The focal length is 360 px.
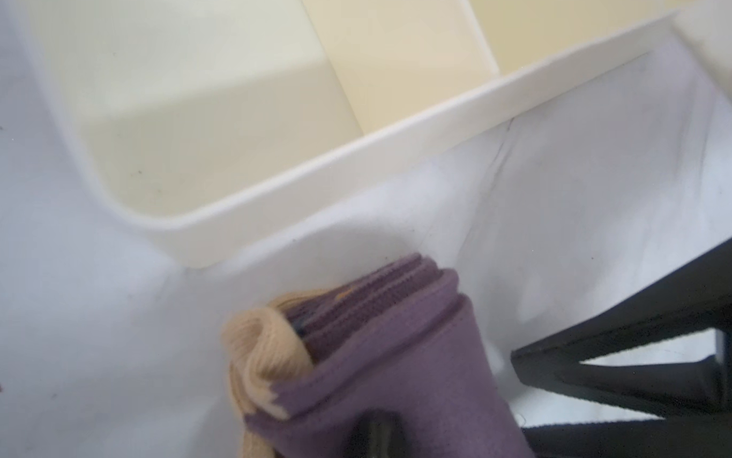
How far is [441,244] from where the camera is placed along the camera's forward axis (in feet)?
0.454

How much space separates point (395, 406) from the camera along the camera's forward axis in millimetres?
85

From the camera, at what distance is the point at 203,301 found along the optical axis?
0.106 meters

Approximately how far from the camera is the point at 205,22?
11.8cm

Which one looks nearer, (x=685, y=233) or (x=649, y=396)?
(x=649, y=396)

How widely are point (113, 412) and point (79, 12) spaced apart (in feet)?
0.339

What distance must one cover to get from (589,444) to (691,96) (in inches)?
9.56

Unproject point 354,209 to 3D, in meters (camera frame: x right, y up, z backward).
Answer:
(-0.004, 0.006, -0.128)

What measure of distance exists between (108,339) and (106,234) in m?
0.026

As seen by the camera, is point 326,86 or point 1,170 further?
point 326,86

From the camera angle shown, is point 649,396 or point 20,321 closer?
point 20,321

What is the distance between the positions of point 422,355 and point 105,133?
0.103m

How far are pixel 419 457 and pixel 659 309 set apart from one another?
77mm

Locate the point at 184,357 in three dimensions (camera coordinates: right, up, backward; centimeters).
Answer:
(-5.0, -3.3, -10.3)

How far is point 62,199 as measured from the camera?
9.9 centimetres

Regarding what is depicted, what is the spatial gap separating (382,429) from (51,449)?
0.080 meters

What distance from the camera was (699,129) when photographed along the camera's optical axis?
0.727 ft

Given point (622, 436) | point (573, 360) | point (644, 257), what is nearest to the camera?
point (622, 436)

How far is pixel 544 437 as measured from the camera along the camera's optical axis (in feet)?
0.335

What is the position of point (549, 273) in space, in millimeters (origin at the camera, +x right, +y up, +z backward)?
(82, -18, -156)

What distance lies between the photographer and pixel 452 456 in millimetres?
85

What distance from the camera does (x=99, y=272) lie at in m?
0.099

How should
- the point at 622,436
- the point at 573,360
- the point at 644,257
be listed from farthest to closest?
the point at 644,257 > the point at 573,360 > the point at 622,436
